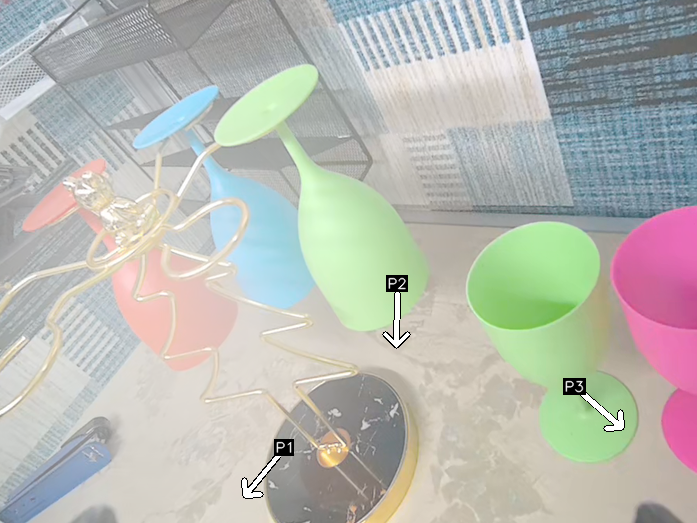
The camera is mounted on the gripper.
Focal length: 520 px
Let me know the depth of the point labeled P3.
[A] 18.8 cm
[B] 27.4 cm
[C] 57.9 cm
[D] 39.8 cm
D
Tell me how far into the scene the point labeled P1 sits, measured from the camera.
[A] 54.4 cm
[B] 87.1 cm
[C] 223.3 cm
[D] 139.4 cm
A
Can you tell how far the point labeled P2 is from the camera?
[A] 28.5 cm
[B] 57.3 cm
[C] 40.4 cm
B
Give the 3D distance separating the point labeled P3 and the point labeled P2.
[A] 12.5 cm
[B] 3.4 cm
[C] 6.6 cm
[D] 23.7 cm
D
